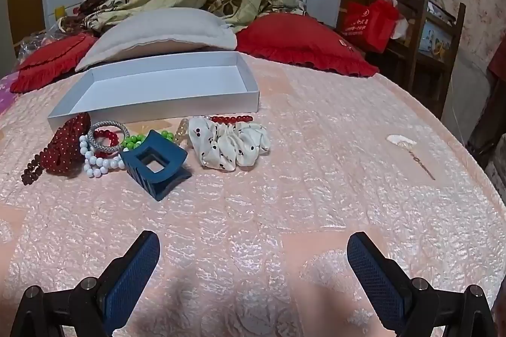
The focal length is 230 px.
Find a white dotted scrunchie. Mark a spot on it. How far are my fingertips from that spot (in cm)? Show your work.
Where the fingertips would meet: pixel (251, 233), depth ≈ 12.9 cm
White dotted scrunchie: pixel (228, 143), depth ≈ 23.4 cm
Ahead = object depth - fingertip depth = 23.4 - 12.9 = 10.5 cm
Right of the fingertips ≈ -2.2 cm
Down from the fingertips ≈ -6.3 cm
Total distance = √(ahead² + right² + down²) = √(10.5² + (-2.2)² + (-6.3)²) = 12.4 cm
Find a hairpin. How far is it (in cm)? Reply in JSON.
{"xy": [411, 154], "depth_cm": 28.9}
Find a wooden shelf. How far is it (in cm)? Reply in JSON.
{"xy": [416, 39], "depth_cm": 75.5}
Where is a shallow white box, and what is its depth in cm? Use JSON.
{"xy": [157, 90], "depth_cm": 36.7}
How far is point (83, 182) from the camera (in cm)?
21.3
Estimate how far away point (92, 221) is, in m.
0.181
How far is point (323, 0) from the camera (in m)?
1.029
